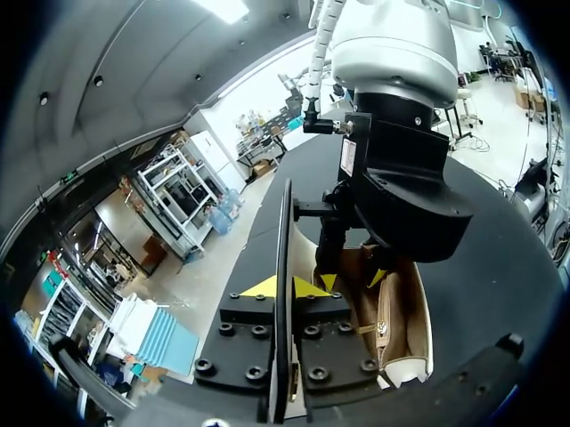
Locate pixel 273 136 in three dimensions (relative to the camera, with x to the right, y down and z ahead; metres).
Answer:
(-0.285, -1.948, 4.629)

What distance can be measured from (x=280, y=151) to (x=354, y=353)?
17.277 ft

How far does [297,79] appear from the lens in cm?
131.2

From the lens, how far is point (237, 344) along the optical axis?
0.064 meters

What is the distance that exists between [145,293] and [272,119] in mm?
5542

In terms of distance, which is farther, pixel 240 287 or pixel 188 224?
pixel 188 224

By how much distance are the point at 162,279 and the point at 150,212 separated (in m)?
1.709

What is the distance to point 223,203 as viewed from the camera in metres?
3.294

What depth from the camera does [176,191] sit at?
327.8cm

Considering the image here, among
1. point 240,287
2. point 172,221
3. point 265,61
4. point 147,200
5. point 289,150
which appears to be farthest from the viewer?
point 265,61

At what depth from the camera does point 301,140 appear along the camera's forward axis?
1478 mm

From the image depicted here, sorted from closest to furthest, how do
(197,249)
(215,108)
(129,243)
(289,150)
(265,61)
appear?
(289,150) → (197,249) → (129,243) → (265,61) → (215,108)

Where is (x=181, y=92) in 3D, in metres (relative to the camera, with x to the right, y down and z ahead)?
(-2.792, -3.221, 3.756)

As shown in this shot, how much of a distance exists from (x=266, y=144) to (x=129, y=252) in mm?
4610

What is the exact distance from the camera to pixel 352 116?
0.115 m

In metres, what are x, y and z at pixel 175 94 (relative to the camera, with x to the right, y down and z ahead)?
(-2.874, -3.058, 3.608)

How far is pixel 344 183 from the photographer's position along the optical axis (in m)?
0.138

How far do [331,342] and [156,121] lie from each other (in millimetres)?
5429

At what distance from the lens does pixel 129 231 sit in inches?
145.07

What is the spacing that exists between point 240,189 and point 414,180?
15.890 ft

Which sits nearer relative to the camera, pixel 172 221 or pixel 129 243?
pixel 172 221

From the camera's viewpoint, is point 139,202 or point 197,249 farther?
point 197,249

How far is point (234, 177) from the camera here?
476.5cm
